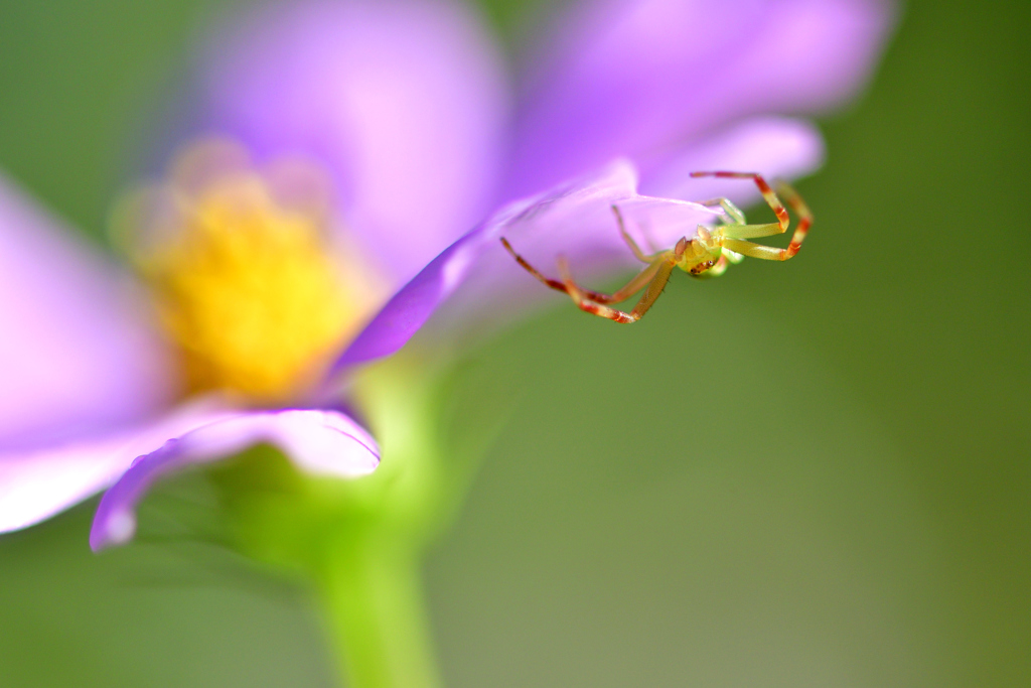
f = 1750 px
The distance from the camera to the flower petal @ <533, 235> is 74 mm.
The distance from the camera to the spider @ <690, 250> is 93 mm.
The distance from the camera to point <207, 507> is 88 mm.
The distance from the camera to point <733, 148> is 83 mm.
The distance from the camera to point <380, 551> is 88 mm.
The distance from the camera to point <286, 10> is 130 mm.
